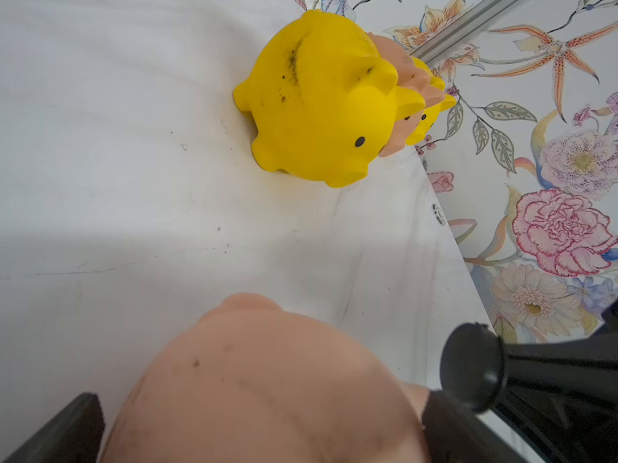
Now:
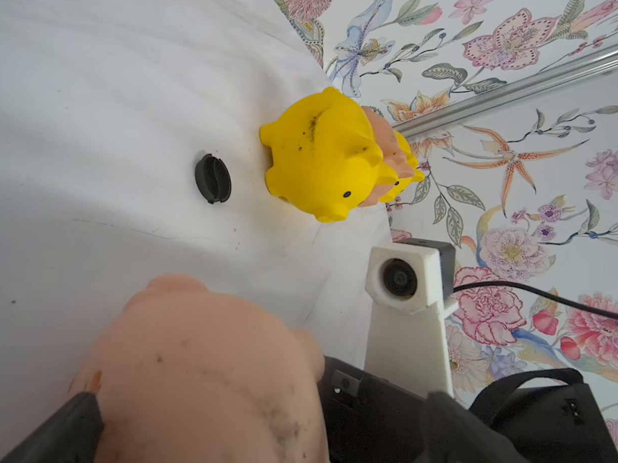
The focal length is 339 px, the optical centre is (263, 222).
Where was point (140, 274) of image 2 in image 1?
[68, 335]
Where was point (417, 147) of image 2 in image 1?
[438, 72]
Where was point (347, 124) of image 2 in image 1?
[338, 46]
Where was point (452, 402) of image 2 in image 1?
on the gripper
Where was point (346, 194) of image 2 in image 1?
[359, 141]
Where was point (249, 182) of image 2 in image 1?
[231, 162]
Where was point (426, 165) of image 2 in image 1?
[453, 90]
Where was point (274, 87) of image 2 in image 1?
[242, 37]
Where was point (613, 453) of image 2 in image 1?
moved
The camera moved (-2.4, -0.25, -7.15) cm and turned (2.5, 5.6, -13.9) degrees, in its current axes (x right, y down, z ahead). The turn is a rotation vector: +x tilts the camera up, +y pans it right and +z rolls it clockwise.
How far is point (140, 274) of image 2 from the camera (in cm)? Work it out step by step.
In image 1: (68, 335)
Lens distortion: small, but non-square pixels can throw off triangulation
Depth by eye ~ 18.8 cm
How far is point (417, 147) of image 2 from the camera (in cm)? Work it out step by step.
In image 1: (438, 72)
Lens distortion: small, but non-square pixels can throw off triangulation
Depth by eye ~ 86.4 cm
